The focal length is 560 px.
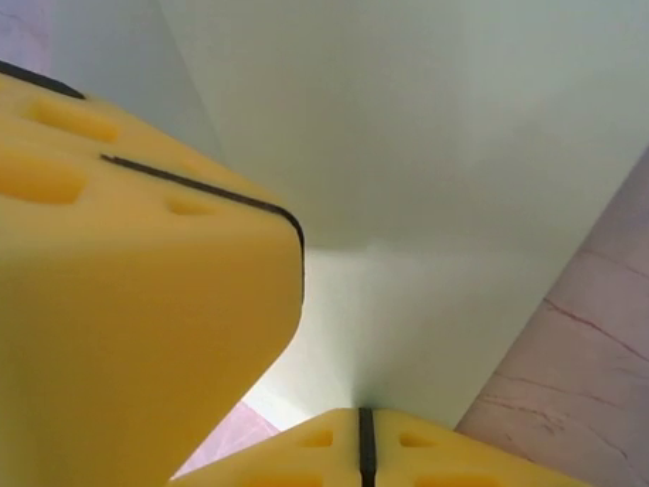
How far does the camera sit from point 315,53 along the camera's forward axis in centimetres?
7.2

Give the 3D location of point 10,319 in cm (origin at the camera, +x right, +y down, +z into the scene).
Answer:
(-2.0, 0.5, 3.7)

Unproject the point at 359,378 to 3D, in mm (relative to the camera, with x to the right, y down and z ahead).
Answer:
(6, 21, 88)

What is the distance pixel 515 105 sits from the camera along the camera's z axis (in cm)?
5.9

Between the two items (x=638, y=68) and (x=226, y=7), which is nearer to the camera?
(x=638, y=68)

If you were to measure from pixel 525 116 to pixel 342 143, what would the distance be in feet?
0.080

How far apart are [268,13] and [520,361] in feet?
0.186

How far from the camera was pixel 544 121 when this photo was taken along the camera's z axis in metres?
0.058

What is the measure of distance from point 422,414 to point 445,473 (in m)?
0.016

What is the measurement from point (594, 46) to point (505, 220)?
0.021 metres

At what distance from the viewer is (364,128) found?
0.234ft

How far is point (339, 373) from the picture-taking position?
9.1 cm

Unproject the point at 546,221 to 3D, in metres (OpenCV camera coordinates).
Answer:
(0.025, -0.003, 0.062)

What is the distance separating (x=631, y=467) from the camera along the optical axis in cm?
6.8

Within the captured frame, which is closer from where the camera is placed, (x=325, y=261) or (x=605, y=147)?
(x=605, y=147)

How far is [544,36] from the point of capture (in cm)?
5.6

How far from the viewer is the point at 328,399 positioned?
95 millimetres

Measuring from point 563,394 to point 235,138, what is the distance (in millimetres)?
58

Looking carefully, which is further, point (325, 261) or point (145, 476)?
point (325, 261)

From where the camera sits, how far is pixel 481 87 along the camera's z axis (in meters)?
0.061
